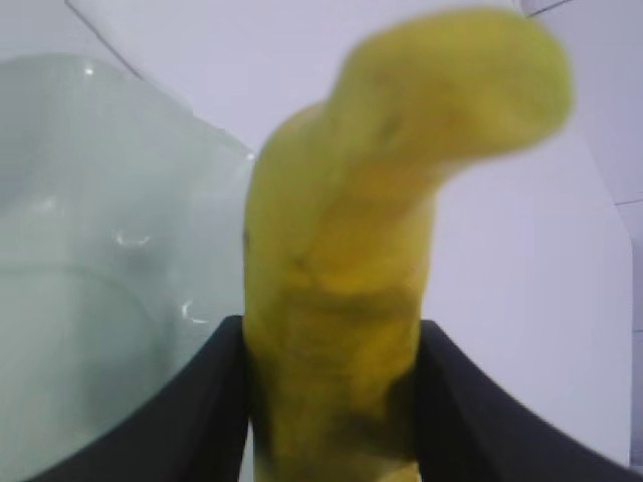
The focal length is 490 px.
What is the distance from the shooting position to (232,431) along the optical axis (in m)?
0.095

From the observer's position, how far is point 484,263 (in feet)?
1.685

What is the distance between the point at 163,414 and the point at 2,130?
0.549 feet

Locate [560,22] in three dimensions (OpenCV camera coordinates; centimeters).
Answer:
(34.4, -29.2, 72.0)

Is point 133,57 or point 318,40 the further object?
point 318,40

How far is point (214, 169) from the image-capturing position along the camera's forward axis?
0.271m

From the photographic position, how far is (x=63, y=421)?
19.3 cm

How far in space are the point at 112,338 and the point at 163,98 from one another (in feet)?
0.404

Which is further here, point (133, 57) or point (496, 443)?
point (133, 57)

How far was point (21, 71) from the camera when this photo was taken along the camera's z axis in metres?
0.208

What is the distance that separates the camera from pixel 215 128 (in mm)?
279

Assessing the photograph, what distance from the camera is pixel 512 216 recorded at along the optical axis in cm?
59.8

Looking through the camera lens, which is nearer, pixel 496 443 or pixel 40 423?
pixel 496 443

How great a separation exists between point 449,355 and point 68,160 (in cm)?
18.4

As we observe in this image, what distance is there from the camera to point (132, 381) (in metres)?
0.215

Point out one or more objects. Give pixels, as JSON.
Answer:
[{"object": "banana", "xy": [342, 302]}]

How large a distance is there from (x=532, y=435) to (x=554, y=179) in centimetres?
74.9

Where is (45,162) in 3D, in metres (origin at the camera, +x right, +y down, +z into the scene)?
(-0.113, -0.026, 0.204)
